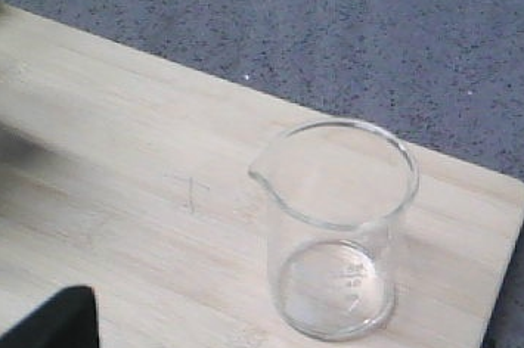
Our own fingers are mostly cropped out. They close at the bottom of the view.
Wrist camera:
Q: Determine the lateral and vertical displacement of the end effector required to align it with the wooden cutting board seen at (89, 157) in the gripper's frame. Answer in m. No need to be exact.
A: It's 0.10 metres left and 0.04 metres down.
